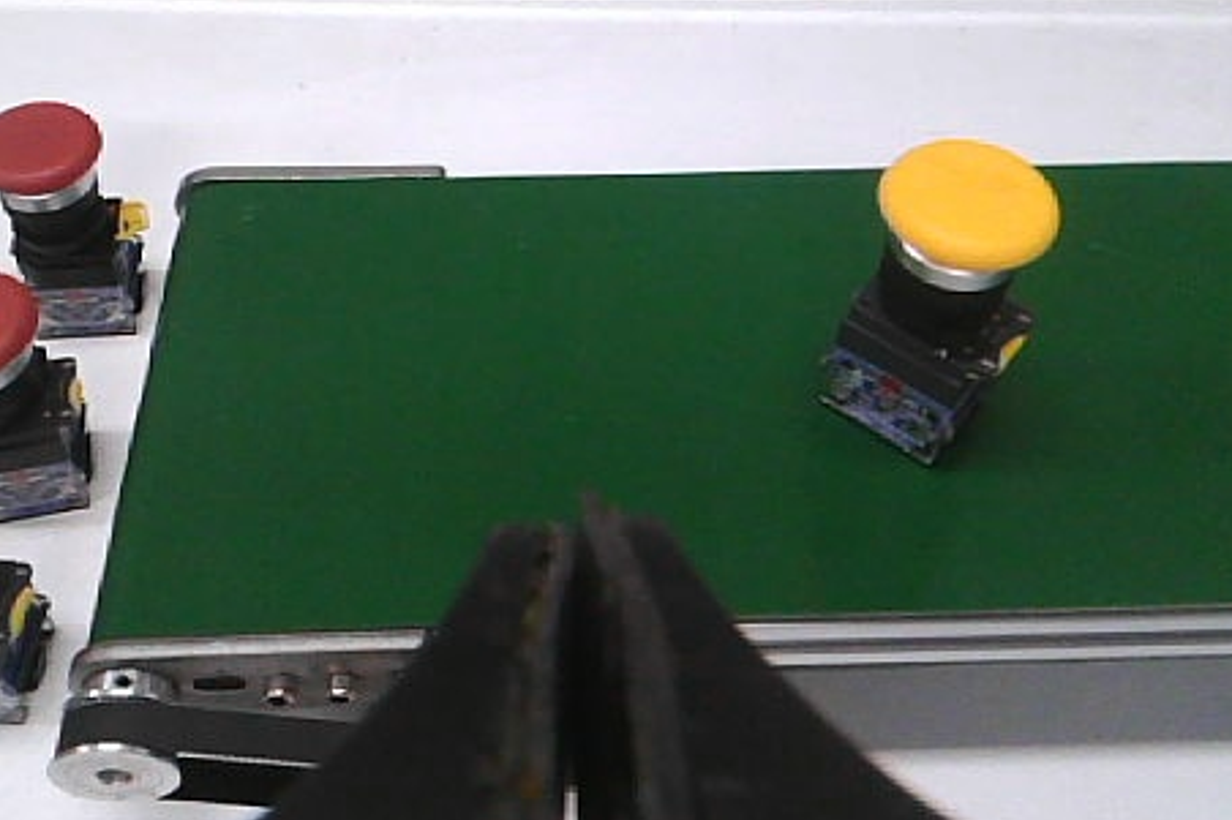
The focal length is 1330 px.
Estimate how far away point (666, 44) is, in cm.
55.4
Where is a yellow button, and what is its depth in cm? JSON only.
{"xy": [960, 200], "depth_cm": 28.9}
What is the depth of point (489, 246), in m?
0.38
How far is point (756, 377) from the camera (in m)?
0.35
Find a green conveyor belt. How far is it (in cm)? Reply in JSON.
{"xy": [404, 363], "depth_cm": 35.4}
